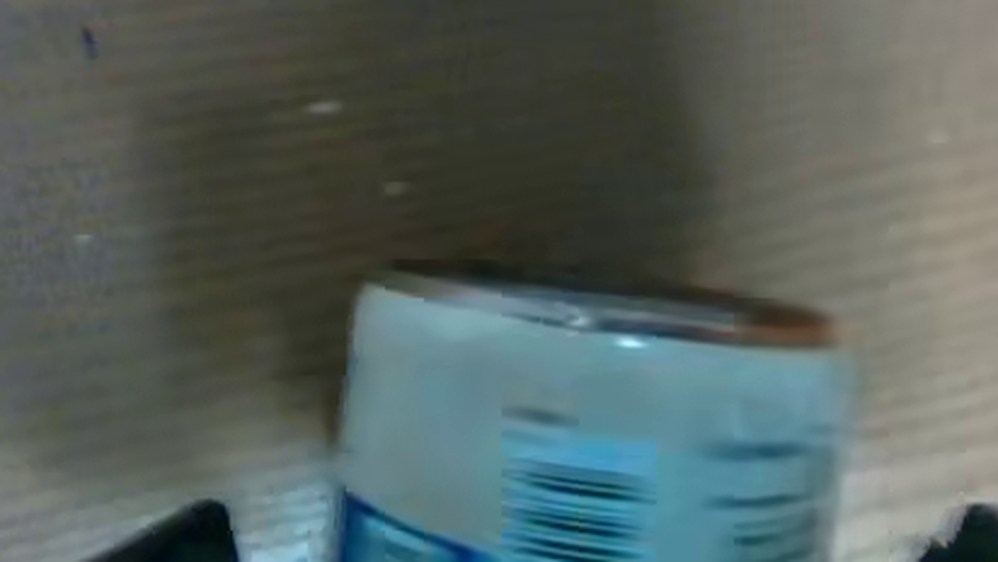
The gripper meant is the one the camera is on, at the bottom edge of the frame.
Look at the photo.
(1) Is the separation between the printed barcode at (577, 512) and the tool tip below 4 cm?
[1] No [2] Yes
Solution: [2] Yes
